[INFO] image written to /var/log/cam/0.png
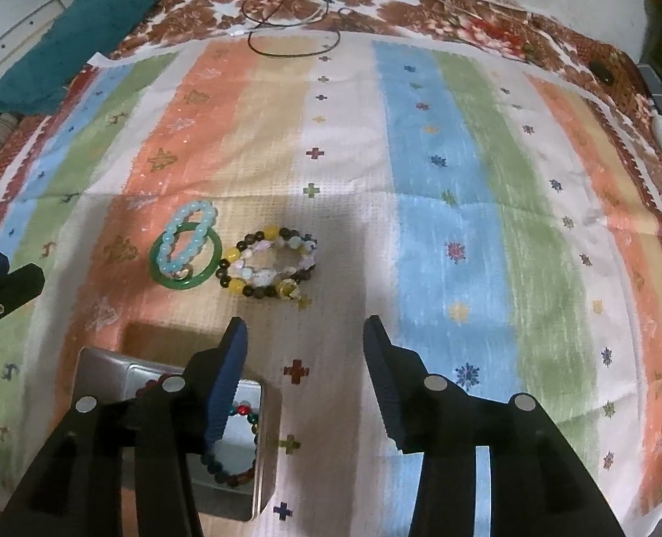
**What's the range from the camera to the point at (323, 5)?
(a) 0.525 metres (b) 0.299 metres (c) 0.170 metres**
a

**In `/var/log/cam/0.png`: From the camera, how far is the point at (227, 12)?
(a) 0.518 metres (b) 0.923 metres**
a

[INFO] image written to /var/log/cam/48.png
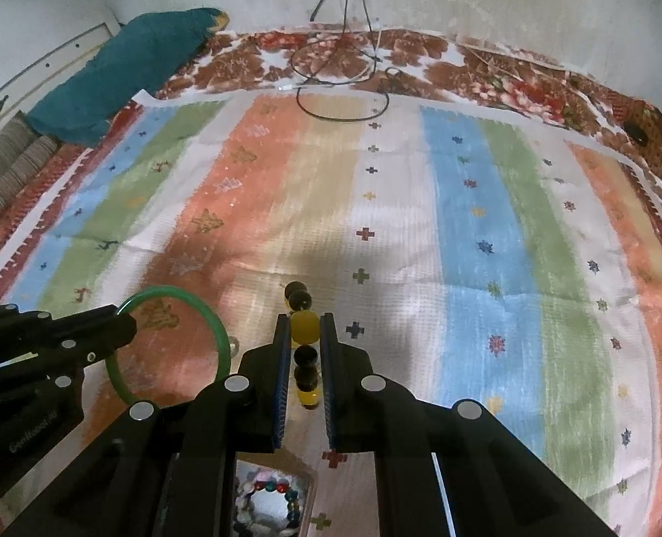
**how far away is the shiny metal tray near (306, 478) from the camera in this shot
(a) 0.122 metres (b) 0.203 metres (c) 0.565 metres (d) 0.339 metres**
b

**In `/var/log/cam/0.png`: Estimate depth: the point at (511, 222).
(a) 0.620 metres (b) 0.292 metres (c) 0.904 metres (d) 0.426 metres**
b

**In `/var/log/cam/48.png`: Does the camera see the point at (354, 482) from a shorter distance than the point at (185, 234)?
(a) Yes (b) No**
a

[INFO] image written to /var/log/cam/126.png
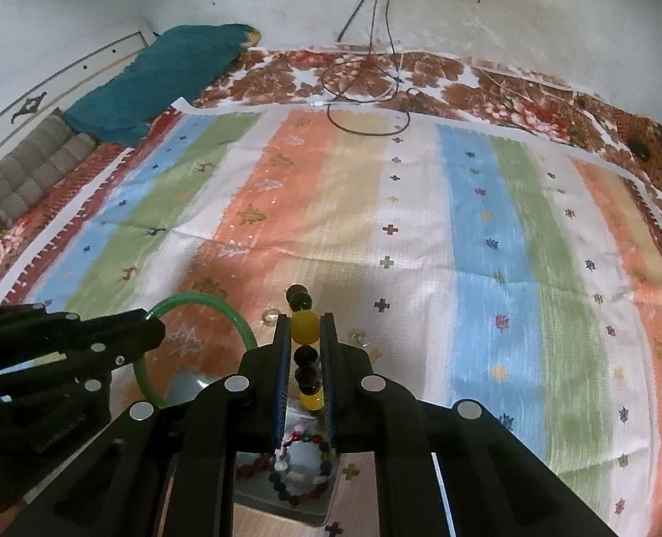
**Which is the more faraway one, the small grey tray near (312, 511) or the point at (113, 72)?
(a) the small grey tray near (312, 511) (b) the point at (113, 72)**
b

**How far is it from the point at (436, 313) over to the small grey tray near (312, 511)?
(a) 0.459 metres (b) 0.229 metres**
b

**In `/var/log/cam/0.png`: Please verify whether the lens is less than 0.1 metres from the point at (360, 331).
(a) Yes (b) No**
b

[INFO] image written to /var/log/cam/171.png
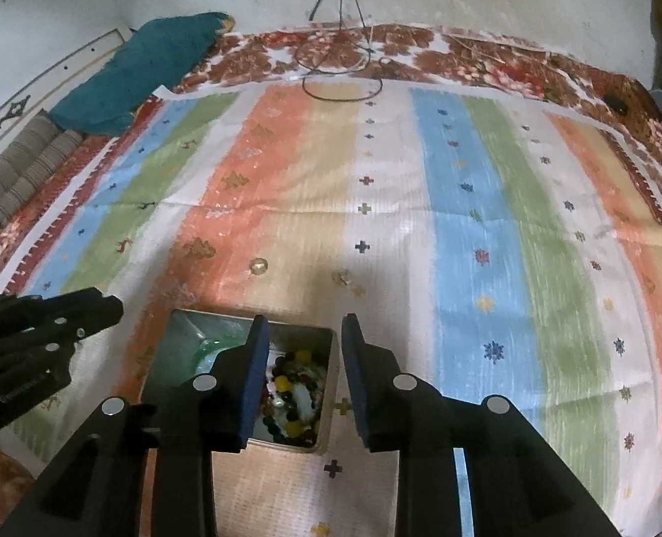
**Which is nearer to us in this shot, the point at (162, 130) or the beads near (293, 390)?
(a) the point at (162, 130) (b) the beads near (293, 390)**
b

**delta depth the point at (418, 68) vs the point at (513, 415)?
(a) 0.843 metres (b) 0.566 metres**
b

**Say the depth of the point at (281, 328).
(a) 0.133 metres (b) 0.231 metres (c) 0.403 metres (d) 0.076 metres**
b

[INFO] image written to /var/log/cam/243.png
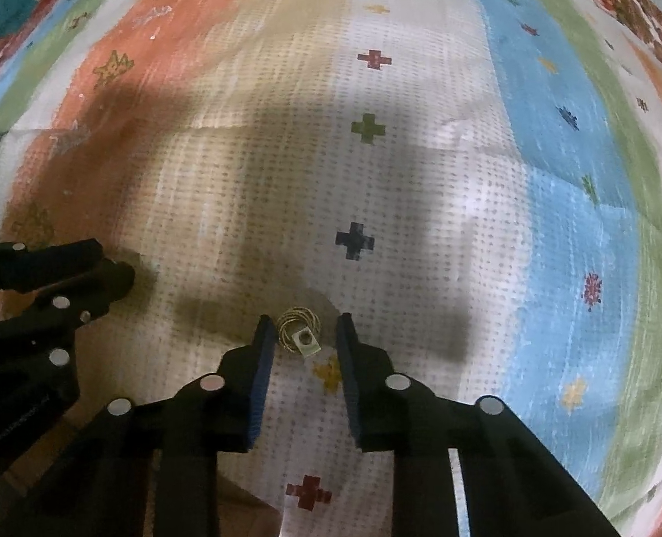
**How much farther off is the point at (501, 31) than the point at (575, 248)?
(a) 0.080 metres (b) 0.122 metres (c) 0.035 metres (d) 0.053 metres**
c

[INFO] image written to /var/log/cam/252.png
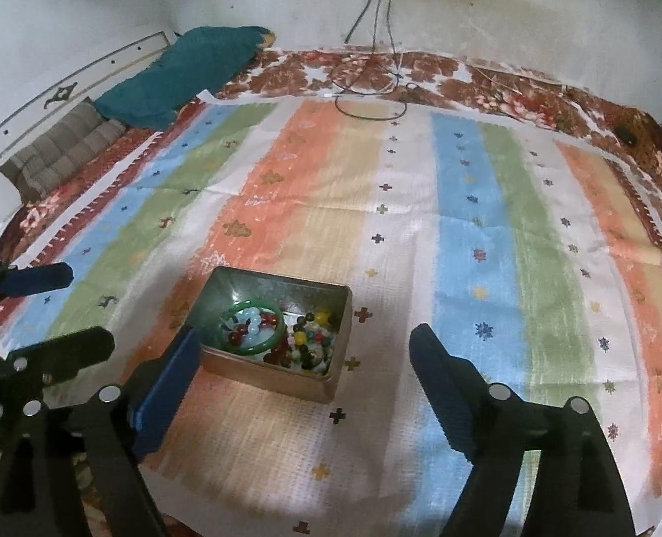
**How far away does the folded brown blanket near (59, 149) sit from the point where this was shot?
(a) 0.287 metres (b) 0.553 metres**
b

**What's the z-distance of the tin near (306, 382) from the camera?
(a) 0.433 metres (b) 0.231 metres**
b

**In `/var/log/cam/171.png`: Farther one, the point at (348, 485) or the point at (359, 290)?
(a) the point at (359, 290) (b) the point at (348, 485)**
a

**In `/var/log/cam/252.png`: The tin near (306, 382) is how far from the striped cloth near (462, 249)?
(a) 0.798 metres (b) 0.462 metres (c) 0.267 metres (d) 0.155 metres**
c

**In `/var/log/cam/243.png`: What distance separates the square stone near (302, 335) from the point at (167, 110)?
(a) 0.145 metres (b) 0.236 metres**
a

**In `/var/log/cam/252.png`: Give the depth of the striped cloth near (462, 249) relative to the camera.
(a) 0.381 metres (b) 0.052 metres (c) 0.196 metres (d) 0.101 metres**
a

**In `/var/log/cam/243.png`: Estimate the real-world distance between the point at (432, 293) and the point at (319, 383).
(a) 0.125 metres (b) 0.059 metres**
b

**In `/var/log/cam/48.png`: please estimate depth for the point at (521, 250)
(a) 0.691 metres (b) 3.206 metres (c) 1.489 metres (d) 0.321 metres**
d

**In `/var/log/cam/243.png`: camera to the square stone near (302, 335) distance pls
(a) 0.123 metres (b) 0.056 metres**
a

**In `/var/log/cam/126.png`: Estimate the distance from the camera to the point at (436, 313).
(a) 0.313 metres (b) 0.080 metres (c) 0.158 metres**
a

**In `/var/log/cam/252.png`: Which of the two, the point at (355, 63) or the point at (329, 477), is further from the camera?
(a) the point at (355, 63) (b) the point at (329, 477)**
a

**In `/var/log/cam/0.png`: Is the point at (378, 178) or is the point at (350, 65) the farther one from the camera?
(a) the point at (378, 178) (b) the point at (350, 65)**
b

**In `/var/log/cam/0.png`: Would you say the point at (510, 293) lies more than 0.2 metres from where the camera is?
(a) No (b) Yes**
b

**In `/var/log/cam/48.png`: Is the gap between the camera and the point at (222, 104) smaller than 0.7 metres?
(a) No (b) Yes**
b

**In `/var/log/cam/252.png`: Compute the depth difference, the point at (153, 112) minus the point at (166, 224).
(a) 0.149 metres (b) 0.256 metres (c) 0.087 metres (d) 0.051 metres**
b

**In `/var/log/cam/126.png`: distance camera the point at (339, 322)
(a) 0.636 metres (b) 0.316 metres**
b

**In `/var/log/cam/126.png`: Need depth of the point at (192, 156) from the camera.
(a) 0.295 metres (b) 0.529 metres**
b

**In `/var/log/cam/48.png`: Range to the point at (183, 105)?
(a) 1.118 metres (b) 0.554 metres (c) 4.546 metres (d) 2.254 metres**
b

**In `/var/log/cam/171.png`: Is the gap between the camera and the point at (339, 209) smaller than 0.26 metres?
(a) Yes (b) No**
b

